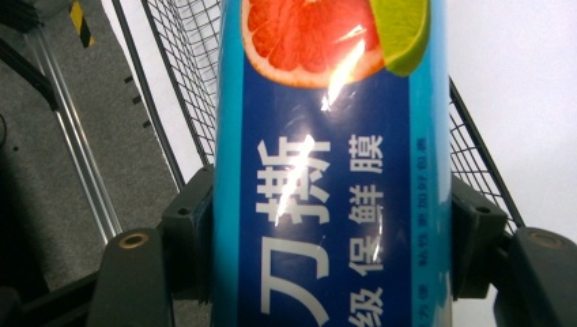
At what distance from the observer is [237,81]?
2.59 inches

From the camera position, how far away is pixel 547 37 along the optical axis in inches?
8.56

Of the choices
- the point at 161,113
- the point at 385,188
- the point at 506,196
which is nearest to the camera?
the point at 385,188

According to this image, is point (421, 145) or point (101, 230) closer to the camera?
point (421, 145)

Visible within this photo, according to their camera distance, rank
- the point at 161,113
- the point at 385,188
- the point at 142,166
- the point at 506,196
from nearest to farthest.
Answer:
1. the point at 385,188
2. the point at 506,196
3. the point at 161,113
4. the point at 142,166

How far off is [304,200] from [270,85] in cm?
2.6

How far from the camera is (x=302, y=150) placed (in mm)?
62

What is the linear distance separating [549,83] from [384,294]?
24.5cm

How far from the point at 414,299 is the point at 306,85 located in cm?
5.0

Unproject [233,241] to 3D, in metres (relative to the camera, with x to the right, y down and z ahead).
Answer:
(-0.012, 0.017, 0.066)

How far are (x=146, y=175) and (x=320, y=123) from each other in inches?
43.17

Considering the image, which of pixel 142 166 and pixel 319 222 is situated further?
pixel 142 166

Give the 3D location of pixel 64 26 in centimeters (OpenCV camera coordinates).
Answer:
(-86.8, -53.1, 113.4)

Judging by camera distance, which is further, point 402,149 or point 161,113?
point 161,113

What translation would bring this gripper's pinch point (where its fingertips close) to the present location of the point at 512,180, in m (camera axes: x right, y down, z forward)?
(0.155, 0.005, 0.102)

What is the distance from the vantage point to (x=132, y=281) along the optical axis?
56 mm

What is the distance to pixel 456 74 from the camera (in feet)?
0.75

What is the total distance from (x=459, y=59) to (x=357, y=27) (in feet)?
0.70

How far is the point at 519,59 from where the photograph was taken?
22.0 cm

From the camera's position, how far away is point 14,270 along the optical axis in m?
1.05

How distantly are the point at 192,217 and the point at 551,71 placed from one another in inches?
10.68

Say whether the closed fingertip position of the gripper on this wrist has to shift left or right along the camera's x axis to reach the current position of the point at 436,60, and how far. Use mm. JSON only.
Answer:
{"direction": "right", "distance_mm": 21}

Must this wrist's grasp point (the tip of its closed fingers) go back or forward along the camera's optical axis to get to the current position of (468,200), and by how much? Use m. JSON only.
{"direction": "back", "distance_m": 0.039}

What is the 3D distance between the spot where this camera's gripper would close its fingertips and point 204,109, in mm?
177

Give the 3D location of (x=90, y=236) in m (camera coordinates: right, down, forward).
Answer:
(-0.732, 0.268, 1.082)

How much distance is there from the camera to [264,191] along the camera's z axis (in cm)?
6.3

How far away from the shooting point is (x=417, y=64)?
60 millimetres
